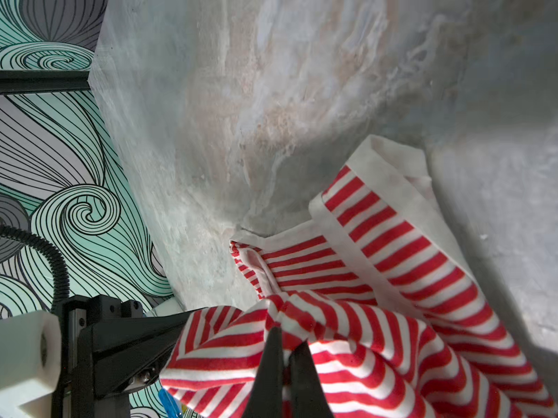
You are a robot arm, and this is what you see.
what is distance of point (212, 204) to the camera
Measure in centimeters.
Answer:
I'd say 27.7 centimeters.
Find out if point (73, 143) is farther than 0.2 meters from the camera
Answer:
yes
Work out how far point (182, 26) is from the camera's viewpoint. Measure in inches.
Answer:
Roughly 7.8 inches from the viewpoint.
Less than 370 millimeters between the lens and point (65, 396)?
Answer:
yes
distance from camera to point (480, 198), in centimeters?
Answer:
I'd say 9.4 centimeters.
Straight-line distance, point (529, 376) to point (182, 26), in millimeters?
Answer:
Roughly 294 millimeters.
